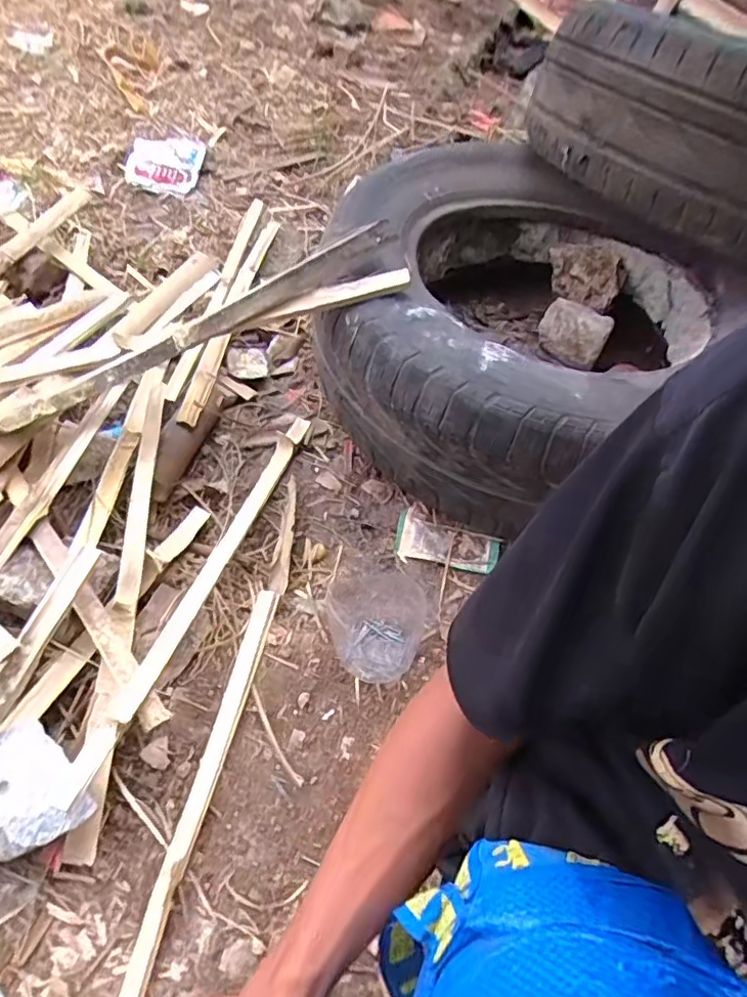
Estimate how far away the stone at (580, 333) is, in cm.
86.2
